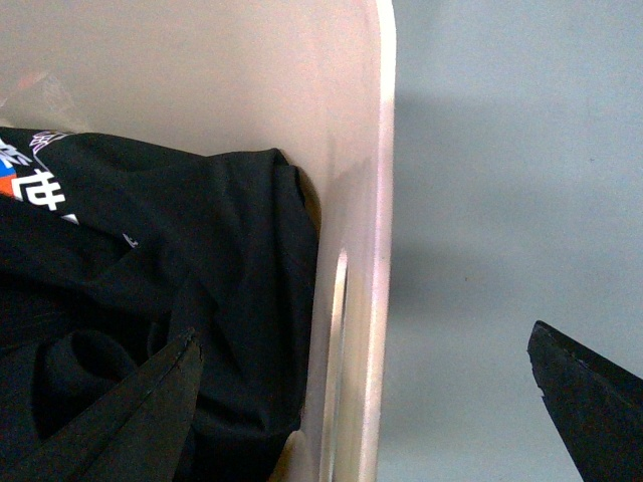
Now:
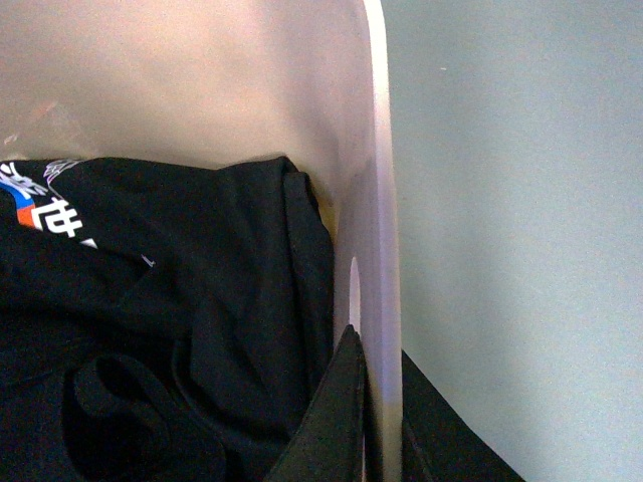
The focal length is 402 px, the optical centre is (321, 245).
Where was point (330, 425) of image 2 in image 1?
on the gripper
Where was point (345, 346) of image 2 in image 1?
on the gripper
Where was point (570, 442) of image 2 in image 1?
hidden
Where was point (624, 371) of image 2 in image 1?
out of view
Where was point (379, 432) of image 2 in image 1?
on the gripper
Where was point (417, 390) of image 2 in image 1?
on the gripper
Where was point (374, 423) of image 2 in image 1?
on the gripper
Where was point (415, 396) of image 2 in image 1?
on the gripper
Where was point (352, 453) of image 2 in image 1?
on the gripper
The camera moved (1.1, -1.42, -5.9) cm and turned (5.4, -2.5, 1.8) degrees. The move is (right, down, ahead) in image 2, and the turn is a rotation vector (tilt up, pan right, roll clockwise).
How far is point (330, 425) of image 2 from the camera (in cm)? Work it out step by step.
Same point in image 1: it moves with the camera, so can't triangulate
Depth by eye ≈ 6.7 cm
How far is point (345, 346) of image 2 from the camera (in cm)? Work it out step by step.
Same point in image 1: it moves with the camera, so can't triangulate
Depth by eye ≈ 8.6 cm
